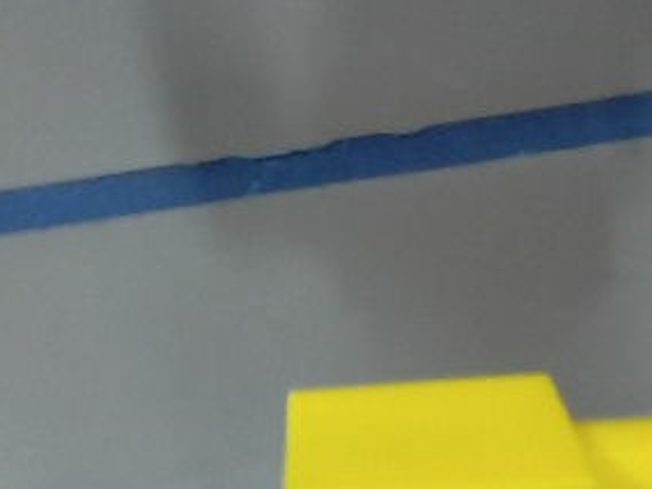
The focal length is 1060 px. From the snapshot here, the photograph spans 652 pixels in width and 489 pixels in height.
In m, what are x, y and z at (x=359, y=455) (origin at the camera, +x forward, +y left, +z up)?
(0.136, -0.004, -0.027)

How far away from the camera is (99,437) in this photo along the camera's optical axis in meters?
0.254

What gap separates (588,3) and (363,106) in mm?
53

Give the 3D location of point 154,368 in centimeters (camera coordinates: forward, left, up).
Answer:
(24.9, 3.9, -2.8)

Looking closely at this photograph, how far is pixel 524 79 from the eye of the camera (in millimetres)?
227

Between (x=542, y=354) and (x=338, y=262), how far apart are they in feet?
0.171

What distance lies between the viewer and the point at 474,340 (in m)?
0.244

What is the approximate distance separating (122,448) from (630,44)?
0.484 ft

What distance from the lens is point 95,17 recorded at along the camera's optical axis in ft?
0.750

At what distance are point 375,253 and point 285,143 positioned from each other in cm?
3.2

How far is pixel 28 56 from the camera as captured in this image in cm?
23.1

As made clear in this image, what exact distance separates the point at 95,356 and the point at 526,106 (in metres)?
0.112

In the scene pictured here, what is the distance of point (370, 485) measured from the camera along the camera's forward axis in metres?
0.129

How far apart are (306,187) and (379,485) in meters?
0.116

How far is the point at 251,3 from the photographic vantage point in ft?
0.742

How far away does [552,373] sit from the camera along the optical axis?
24.5cm

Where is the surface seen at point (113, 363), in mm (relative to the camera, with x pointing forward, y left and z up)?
(249, 48, -27)

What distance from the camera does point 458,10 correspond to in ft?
0.736
